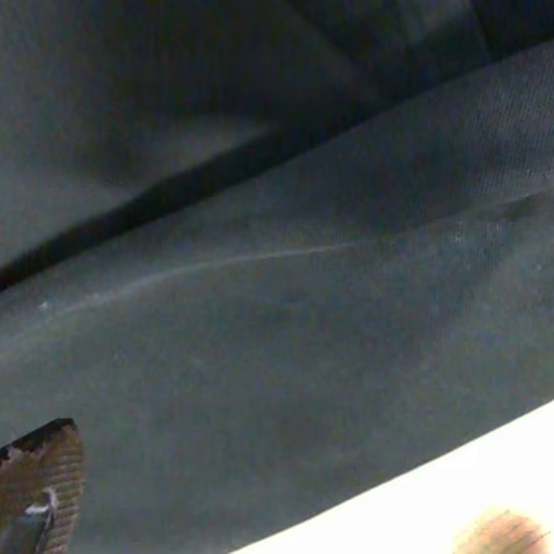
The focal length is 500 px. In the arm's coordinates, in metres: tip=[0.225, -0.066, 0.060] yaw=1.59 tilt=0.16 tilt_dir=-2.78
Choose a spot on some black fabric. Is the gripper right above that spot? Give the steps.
Black fabric: at (279, 345)
Going straight down, the gripper lands at: (338, 319)
Offset right in the picture ≈ -0.019 m
Offset up in the picture ≈ -0.011 m
Picture right, in the arm's axes = (cos(yaw), sin(yaw)) = (cos(1.59), sin(1.59)) = (-0.019, 1.000)
Picture up, in the arm's axes = (-sin(yaw), cos(yaw)) = (-1.000, -0.019)
Move = offset right * picture right + offset up * picture up = -0.019 * (-0.019, 1.000) + (-0.011) * (-1.000, -0.019) = (0.011, -0.019) m
New position = tip + move = (0.225, -0.066) + (0.011, -0.019) = (0.236, -0.085) m
Length of the move = sqrt(0.011^2 + (-0.019)^2) = 0.022 m
Lined up (within 0.02 m)? 0.022 >= 0.02, so no
